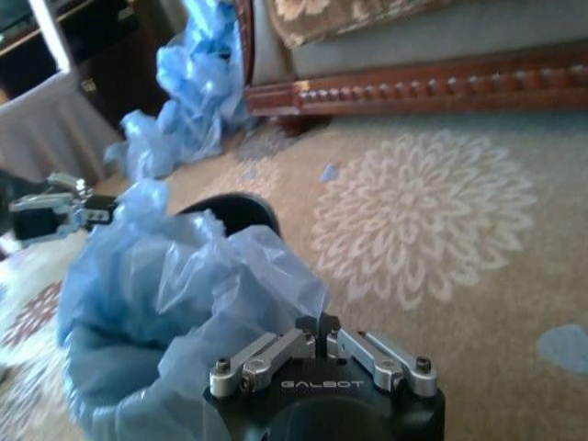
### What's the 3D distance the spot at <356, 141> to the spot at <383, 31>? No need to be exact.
~26 centimeters.

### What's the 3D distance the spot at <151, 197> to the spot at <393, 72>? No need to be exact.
~60 centimeters.

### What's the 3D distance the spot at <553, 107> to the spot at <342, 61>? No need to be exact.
~46 centimeters.

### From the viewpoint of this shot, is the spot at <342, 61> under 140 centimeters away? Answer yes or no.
Yes.

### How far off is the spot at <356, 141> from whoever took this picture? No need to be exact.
~89 centimeters.

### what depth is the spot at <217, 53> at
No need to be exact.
~136 centimeters.

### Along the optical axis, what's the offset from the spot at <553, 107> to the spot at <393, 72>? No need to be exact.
~17 centimeters.

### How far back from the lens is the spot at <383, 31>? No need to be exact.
~68 centimeters.

